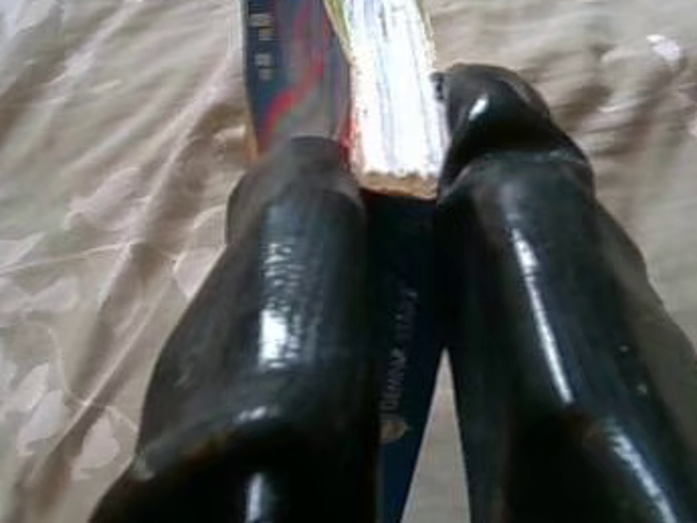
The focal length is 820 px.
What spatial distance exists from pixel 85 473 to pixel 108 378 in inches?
1.57

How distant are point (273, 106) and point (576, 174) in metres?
0.122

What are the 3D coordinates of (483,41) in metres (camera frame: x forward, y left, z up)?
(0.391, -0.066, 0.109)

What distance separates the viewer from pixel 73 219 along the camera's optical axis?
38.9 centimetres

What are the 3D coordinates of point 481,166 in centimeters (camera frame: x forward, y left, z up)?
(7.6, -1.3, 0.9)

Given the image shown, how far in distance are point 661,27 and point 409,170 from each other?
34.6cm

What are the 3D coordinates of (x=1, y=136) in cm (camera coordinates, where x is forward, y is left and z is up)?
(41.3, 17.6, 6.4)

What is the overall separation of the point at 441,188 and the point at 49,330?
0.326m

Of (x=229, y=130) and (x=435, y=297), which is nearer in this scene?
(x=435, y=297)

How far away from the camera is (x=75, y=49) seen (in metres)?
0.427

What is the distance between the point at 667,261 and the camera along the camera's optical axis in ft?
1.114

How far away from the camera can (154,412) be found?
7.5 cm

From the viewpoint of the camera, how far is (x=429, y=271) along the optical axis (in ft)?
0.275

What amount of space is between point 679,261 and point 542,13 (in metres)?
0.143

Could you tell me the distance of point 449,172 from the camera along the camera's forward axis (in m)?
0.080

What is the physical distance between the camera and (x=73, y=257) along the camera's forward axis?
1.250ft

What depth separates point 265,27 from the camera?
18.8 centimetres

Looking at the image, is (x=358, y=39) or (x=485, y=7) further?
(x=485, y=7)

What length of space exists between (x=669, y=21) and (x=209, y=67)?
230 millimetres

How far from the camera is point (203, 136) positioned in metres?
0.393
